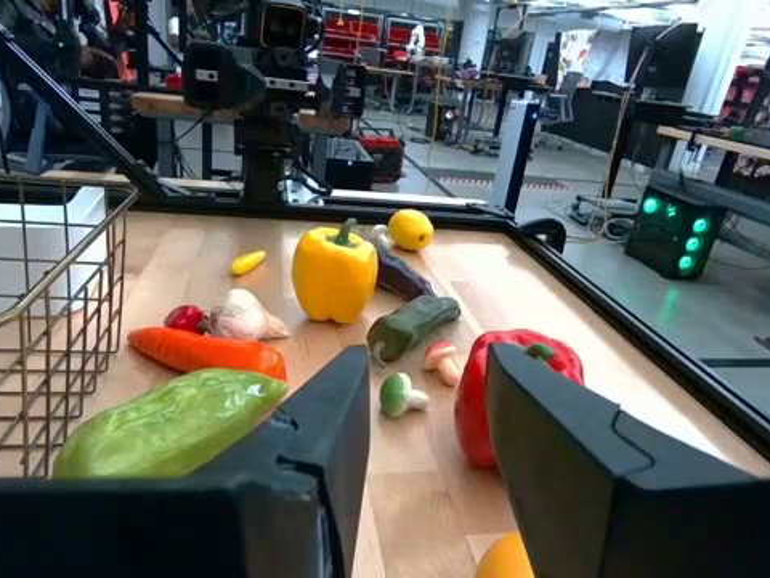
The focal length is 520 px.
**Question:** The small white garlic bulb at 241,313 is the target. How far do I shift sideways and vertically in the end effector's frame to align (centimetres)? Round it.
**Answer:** The gripper should go 11cm left and 10cm down.

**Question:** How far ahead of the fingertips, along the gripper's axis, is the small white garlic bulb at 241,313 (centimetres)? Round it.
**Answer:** I'd say 27cm.

